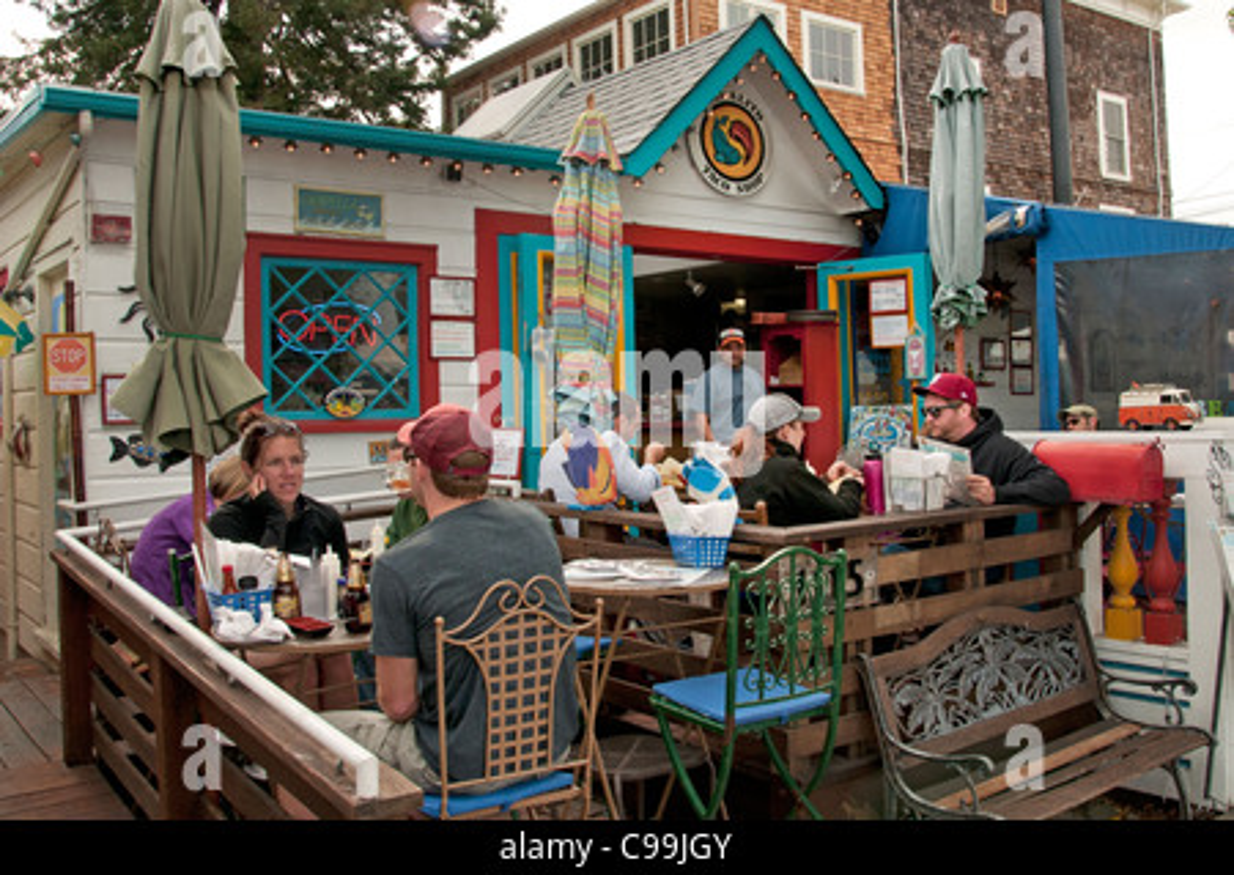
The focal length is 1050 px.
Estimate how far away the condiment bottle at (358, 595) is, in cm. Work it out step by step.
Opposite edges: (355, 559), (357, 633)
True size ≈ 26.0 cm
Size in pixels = √((357 - 355)² + (633 - 559)²) = 74 px
Depth = focal length · true size / size in pixels = 1050 · 26.0 / 74 = 368.9 cm
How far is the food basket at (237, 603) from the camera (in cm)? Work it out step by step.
Opposite edges: (210, 605), (273, 601)
True size ≈ 20.8 cm
Size in pixels = √((273 - 210)² + (605 - 601)²) = 63 px
Depth = focal length · true size / size in pixels = 1050 · 20.8 / 63 = 346.7 cm
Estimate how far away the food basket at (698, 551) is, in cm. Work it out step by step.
Opposite edges: (670, 548), (728, 551)
True size ≈ 23.3 cm
Size in pixels = √((728 - 670)² + (551 - 548)²) = 58 px
Depth = focal length · true size / size in pixels = 1050 · 23.3 / 58 = 421.8 cm
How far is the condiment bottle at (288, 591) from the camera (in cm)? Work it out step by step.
Opposite edges: (287, 554), (286, 621)
True size ≈ 23.7 cm
Size in pixels = √((287 - 286)² + (621 - 554)²) = 67 px
Depth = focal length · true size / size in pixels = 1050 · 23.7 / 67 = 371.4 cm
